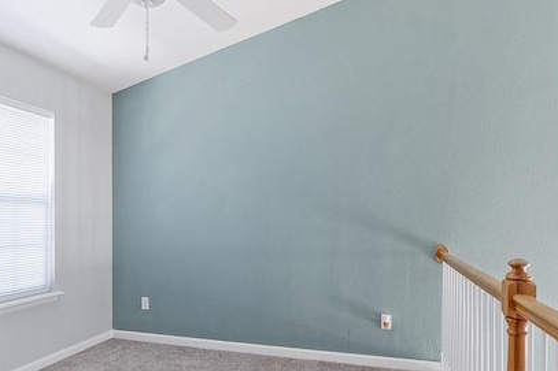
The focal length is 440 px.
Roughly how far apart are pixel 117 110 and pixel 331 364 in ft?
9.85

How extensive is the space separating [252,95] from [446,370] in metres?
2.59

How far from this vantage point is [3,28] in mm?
2808

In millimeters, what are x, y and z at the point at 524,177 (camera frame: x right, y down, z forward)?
(1741, -45, 3352)

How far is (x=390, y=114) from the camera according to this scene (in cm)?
358

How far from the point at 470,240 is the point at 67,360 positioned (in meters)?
3.29

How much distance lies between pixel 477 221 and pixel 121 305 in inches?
125

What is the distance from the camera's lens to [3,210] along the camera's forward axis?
2984mm

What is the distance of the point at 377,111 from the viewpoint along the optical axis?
3.60 m

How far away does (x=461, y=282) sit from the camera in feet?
8.68

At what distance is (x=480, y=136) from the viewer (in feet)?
11.3

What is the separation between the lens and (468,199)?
3407 mm

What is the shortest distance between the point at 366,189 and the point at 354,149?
0.33 m

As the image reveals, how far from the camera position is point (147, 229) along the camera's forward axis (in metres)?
4.03

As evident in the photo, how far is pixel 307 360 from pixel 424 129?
2.04 m

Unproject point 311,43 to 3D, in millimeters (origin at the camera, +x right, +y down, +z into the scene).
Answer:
(252, -1144, 3747)

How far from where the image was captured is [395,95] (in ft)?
11.7

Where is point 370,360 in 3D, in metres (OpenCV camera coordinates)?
(0.72, 1.39, 3.46)
